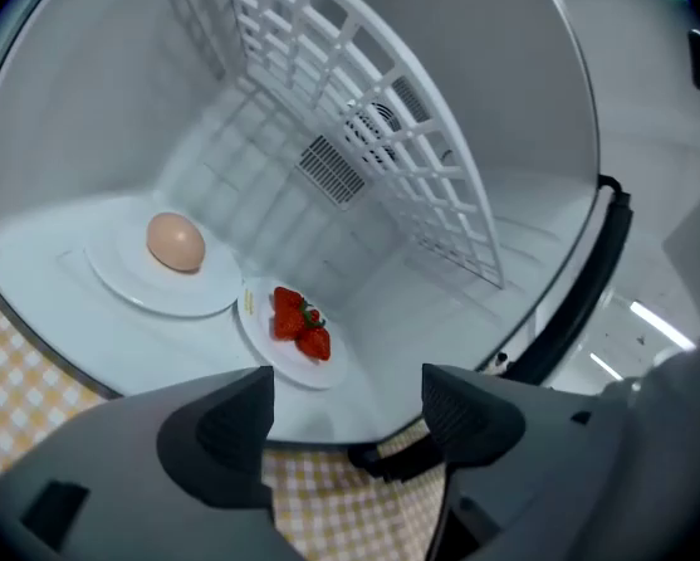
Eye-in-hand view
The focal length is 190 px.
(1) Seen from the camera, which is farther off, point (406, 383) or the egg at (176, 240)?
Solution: Point (406, 383)
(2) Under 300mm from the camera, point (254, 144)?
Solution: Yes
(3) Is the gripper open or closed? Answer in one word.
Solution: Open
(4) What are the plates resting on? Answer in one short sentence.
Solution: The plates are on the floor of a white, box-like compartment.
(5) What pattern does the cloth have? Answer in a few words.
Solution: Yellow and white checks
